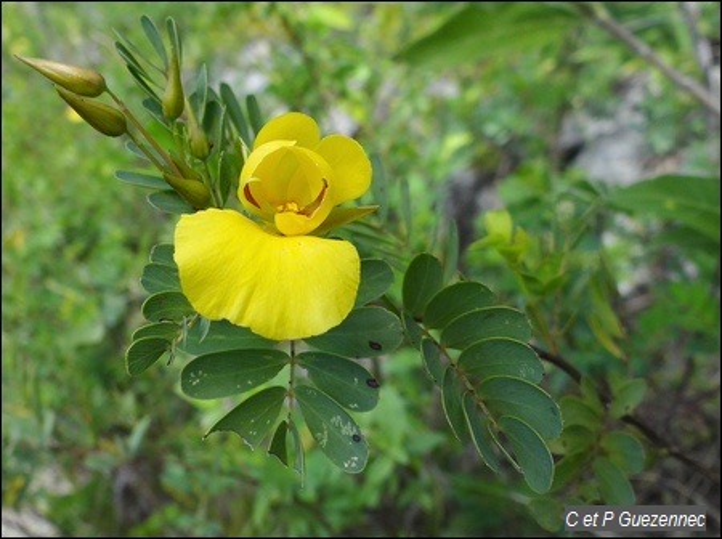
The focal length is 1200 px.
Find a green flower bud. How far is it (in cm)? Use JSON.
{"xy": [69, 76], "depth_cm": 15.8}
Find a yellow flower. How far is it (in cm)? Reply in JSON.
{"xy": [283, 238], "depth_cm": 15.6}
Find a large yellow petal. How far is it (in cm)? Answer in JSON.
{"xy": [265, 275], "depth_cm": 15.0}
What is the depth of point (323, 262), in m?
0.151
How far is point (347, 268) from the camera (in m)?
0.151
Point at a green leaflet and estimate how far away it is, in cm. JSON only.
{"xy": [230, 372], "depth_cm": 16.9}
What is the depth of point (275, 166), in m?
0.163
